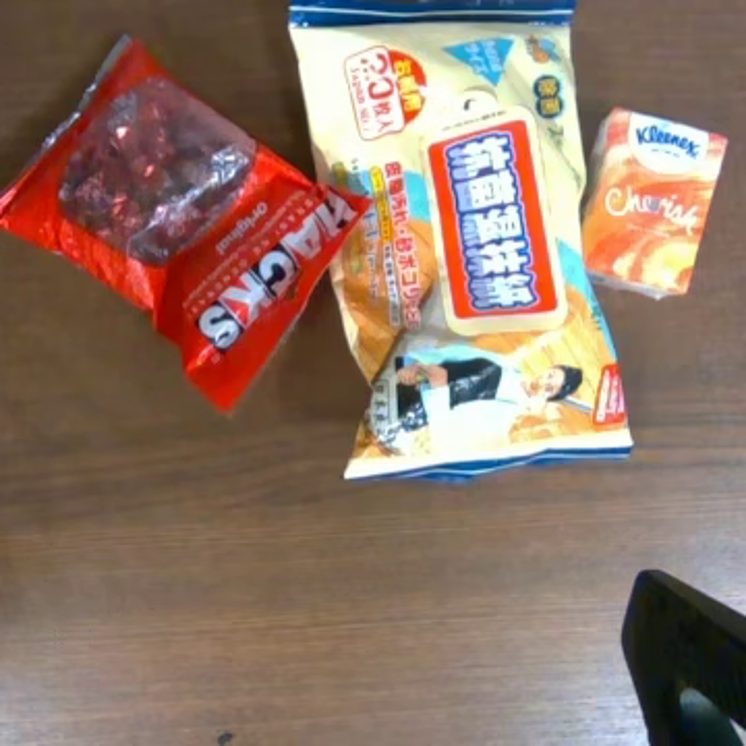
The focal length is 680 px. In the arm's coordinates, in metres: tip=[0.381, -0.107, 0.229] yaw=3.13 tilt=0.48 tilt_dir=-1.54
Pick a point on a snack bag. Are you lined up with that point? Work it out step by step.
Snack bag: pixel (438, 79)
Going straight down, the gripper lands at: (308, 454)
Offset right in the picture ~ 0.057 m
Offset up in the picture ~ 0.169 m
Picture right, in the arm's axes = (cos(yaw), sin(yaw)) = (cos(3.13), sin(3.13)) = (-1.000, 0.012)
Picture up, in the arm's axes = (-sin(yaw), cos(yaw)) = (-0.012, -1.000)
Move = offset right * picture right + offset up * picture up = 0.057 * (-1.000, 0.012) + 0.169 * (-0.012, -1.000) = (-0.059, -0.168) m
Target = tip + move = (0.381, -0.107) + (-0.059, -0.168) = (0.322, -0.275) m
Length of the move = sqrt((-0.059)**2 + (-0.168)**2) = 0.178 m
Lined up (within 0.02 m)? 0.178 >= 0.02, so no
